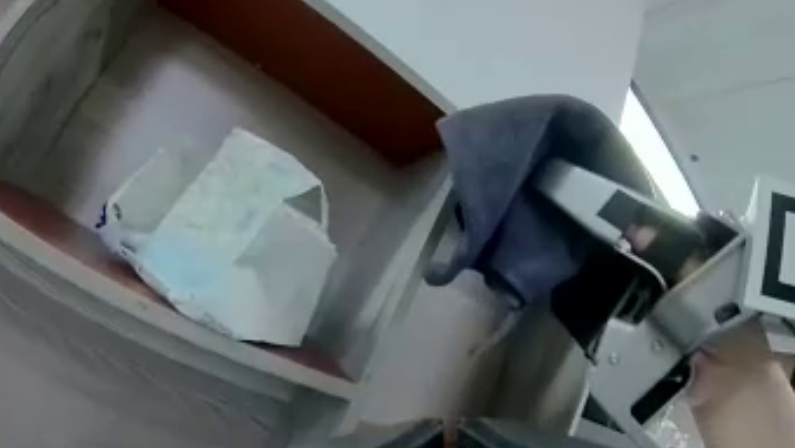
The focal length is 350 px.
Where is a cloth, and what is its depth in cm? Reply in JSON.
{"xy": [521, 245], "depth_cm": 20.6}
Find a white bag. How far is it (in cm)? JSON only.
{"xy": [219, 240], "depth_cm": 16.9}
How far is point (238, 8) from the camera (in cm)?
21.6
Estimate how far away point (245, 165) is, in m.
0.192
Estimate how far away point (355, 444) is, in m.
0.088
